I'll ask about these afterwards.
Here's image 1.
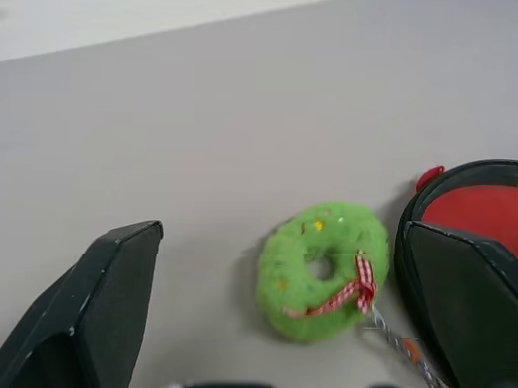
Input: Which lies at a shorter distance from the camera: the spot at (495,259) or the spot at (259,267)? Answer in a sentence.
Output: The nearer one is the spot at (495,259).
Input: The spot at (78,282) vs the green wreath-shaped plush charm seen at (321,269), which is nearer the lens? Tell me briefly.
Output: The spot at (78,282), I think.
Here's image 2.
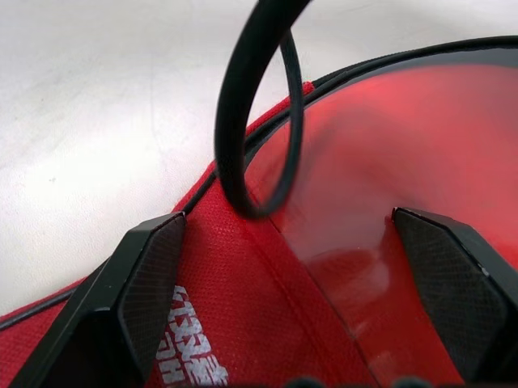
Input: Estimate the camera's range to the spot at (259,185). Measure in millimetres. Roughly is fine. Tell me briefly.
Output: About 108 millimetres.
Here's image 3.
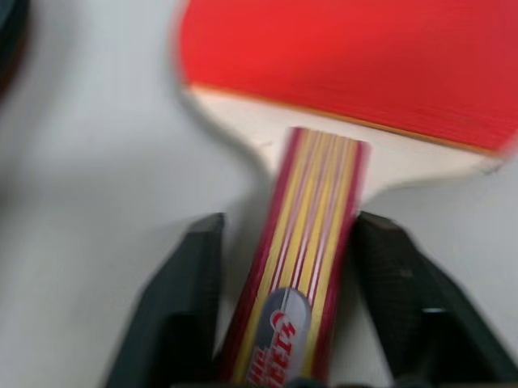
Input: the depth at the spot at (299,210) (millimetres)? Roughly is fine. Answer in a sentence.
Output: The depth is 91 millimetres.
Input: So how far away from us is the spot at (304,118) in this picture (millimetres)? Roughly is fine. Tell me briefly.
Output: Roughly 123 millimetres.
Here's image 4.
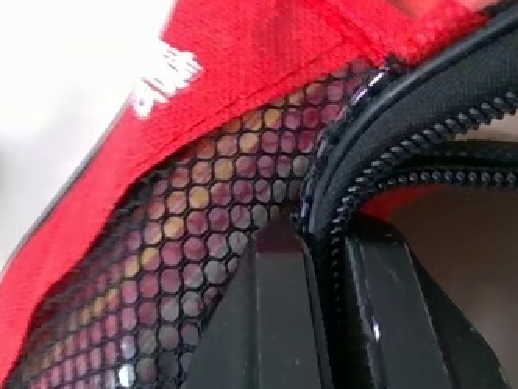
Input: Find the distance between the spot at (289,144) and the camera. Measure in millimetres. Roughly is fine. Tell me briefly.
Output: Estimated at 98 millimetres.
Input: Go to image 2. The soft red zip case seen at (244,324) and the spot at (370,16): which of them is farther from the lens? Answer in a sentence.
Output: I'd go with the spot at (370,16).
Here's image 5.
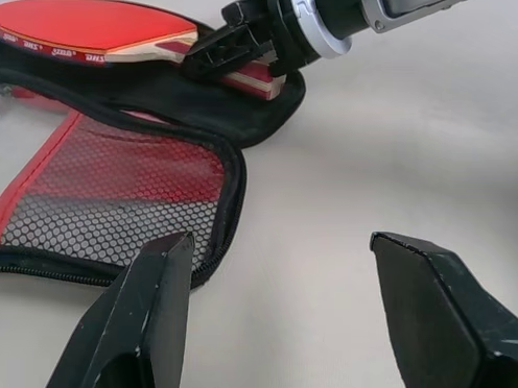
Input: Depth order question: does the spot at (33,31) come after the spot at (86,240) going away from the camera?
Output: yes
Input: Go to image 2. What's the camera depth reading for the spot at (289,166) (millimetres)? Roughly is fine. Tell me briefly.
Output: Maybe 110 millimetres.
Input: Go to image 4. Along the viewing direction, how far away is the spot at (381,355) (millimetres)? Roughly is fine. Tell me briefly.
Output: About 66 millimetres from the camera.
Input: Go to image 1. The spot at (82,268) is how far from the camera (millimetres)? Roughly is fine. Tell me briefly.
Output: Roughly 69 millimetres.
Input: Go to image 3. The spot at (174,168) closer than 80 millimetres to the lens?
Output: no
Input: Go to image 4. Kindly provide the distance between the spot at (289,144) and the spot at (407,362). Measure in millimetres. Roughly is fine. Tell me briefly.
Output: About 43 millimetres.
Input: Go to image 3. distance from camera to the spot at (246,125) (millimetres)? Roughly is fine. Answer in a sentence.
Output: The camera is 123 millimetres from the spot at (246,125).
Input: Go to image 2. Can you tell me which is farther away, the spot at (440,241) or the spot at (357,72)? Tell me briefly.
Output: Farther: the spot at (357,72)
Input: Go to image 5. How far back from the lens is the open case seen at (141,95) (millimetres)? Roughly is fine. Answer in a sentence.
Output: It's roughly 296 millimetres from the lens.
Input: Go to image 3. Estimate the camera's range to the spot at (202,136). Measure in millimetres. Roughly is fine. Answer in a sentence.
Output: The camera is 130 millimetres from the spot at (202,136).
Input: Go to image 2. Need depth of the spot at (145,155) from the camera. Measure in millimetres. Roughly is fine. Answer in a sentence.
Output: The depth is 134 millimetres.
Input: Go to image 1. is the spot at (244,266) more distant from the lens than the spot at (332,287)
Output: yes
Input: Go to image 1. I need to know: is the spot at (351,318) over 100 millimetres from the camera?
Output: yes
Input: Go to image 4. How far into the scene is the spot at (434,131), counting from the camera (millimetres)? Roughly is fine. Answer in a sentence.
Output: Its depth is about 74 millimetres.
